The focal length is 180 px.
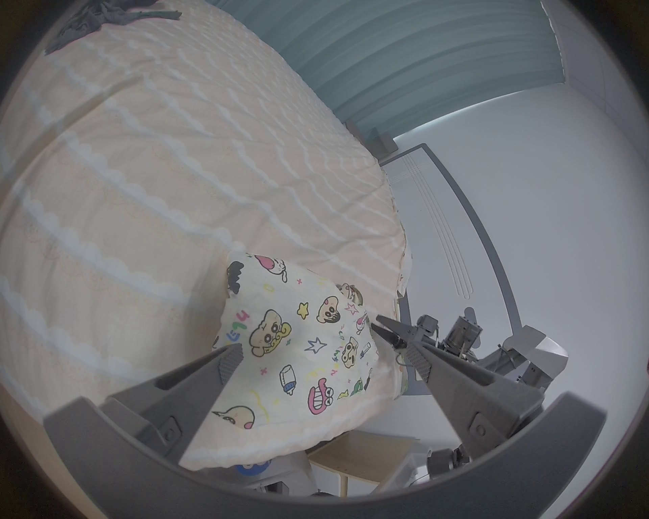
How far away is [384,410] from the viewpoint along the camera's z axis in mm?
367

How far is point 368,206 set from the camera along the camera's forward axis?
52.3 centimetres

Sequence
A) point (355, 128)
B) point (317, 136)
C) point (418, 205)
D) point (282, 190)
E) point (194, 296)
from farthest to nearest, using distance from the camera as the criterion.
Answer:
point (355, 128) → point (418, 205) → point (317, 136) → point (282, 190) → point (194, 296)

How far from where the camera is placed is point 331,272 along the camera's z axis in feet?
1.11

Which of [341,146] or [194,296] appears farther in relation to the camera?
[341,146]

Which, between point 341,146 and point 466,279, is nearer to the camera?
point 466,279

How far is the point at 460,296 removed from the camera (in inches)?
22.82

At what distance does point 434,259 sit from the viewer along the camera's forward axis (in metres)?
0.72

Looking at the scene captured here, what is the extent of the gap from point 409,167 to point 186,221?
1.29 metres

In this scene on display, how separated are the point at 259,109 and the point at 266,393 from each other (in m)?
0.52

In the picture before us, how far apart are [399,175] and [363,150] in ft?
1.56

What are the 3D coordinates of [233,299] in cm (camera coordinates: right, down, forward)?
(-8.0, 3.5, 14.2)

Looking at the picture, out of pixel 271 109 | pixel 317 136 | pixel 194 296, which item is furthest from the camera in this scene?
pixel 317 136

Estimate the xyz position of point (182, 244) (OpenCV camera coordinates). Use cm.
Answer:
(-14.6, -1.6, 14.9)

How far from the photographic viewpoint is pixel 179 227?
0.15m

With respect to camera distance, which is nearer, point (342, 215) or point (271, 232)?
point (271, 232)

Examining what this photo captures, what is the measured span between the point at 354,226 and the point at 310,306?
30.6 centimetres

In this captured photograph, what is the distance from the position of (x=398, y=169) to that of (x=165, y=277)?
1353 mm

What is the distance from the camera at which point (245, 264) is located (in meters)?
0.17

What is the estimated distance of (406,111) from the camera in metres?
1.11

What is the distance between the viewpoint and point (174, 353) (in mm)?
115

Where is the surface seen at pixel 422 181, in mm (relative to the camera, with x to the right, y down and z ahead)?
(600, -479, 934)

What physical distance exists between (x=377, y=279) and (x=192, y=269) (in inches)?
17.20
